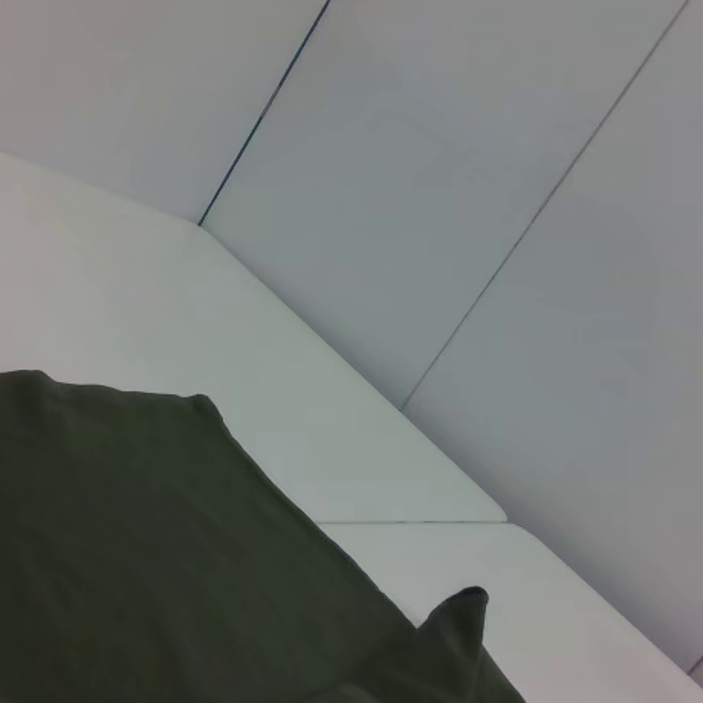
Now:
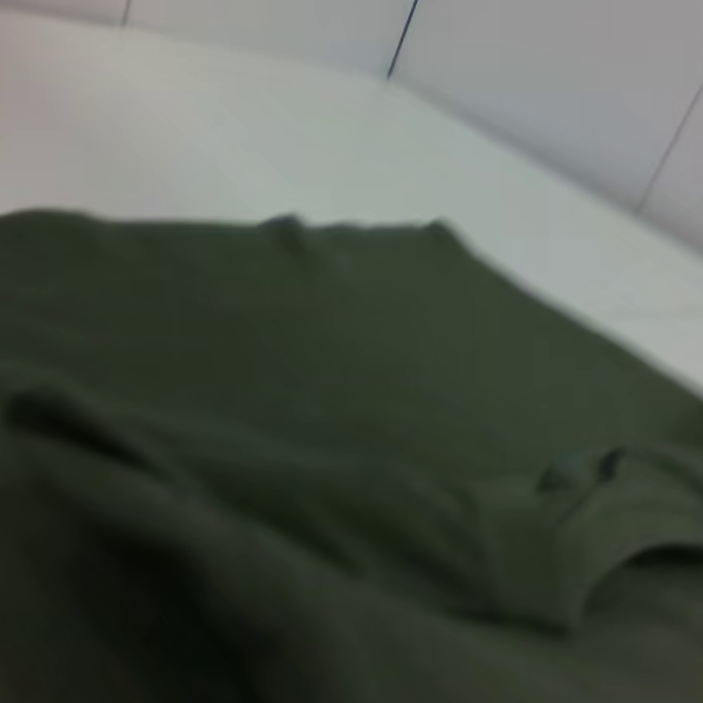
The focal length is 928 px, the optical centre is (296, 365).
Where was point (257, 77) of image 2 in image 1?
[59, 204]
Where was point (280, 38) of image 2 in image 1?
[94, 170]
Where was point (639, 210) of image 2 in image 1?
[403, 406]
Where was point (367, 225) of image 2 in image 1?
[126, 389]
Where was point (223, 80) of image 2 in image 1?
[20, 202]
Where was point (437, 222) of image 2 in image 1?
[199, 397]
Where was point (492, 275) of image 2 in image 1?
[241, 463]
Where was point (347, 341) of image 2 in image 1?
[58, 530]
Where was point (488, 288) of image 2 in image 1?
[232, 477]
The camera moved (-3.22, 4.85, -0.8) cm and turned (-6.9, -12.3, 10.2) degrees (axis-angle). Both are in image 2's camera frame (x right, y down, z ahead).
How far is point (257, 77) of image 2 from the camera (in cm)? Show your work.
Same point in image 1: (59, 204)
Lens distortion: small
Corrected for the turn = (59, 204) rotated by (6.9, 12.3, -10.2) degrees = (225, 121)
Parallax in y = 121 − 77 = 44 px
Pixels from centre = 121 − 365 = -244 px
Depth = (focal length × move down − pixels from centre × move ahead) ÷ parallax = (928 × 4.85 − (-244) × (-0.8)) ÷ 44 = (4500.8 − 195.2) ÷ 44 = 4305.6 ÷ 44 = 97.9 cm
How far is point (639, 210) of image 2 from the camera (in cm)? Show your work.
Same point in image 1: (403, 406)
Lens distortion: small
Corrected for the turn = (403, 406) rotated by (6.9, 12.3, -10.2) degrees = (609, 254)
Parallax in y = 254 − 210 = 44 px
Pixels from centre = 254 − 365 = -111 px
Depth = (focal length × move down − pixels from centre × move ahead) ÷ parallax = (928 × 4.85 − (-111) × (-0.8)) ÷ 44 = (4500.8 − 88.8) ÷ 44 = 4412 ÷ 44 = 100.3 cm
